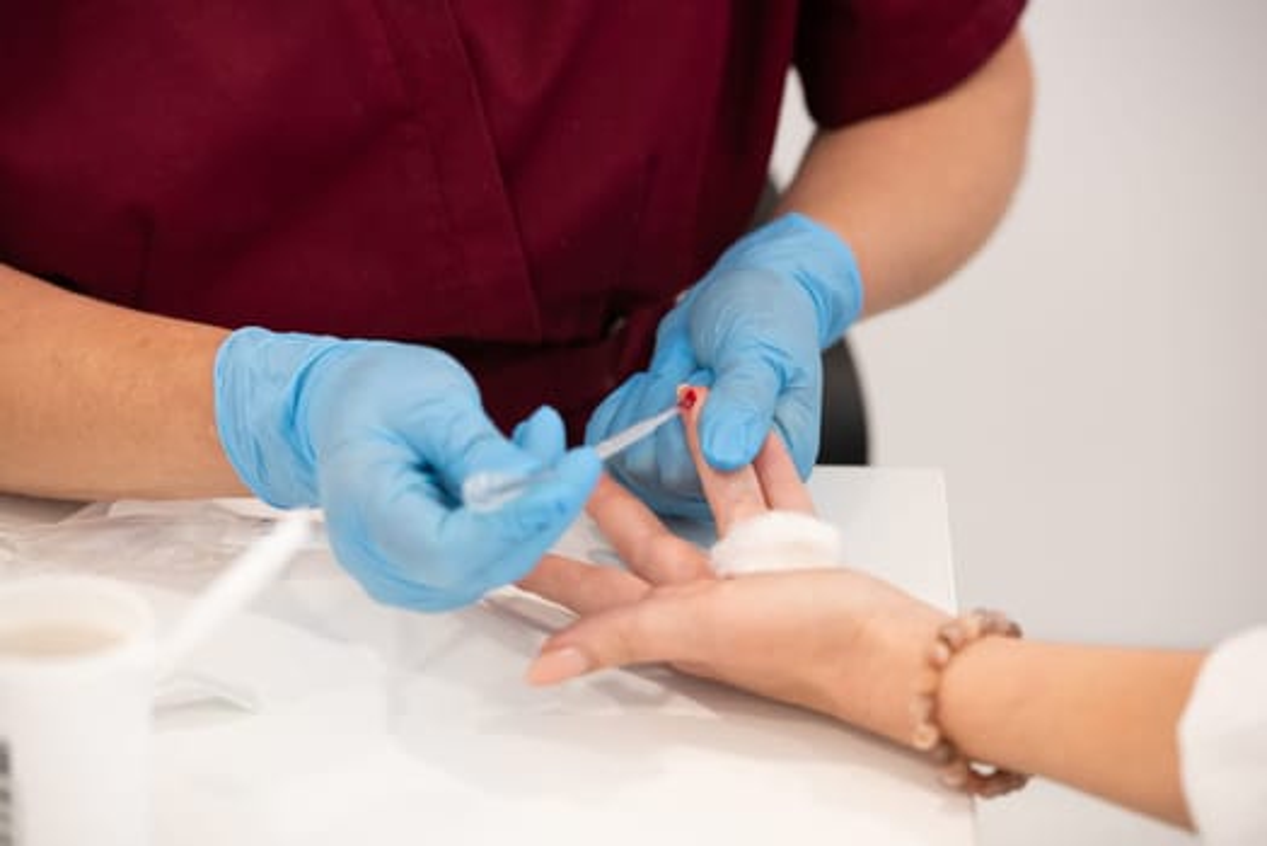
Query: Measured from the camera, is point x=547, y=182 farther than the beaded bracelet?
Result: yes
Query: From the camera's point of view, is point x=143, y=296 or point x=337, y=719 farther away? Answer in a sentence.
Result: Of point x=337, y=719 and point x=143, y=296, the more remote from the camera is point x=143, y=296.
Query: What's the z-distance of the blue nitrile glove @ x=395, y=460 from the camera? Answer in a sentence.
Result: The blue nitrile glove @ x=395, y=460 sits 960 millimetres from the camera.
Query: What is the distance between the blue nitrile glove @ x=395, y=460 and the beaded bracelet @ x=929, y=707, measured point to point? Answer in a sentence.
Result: The real-world distance between the blue nitrile glove @ x=395, y=460 and the beaded bracelet @ x=929, y=707 is approximately 242 millimetres.
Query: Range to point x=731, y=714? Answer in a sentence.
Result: From the viewpoint of this photo, point x=731, y=714 is 1006 millimetres away.
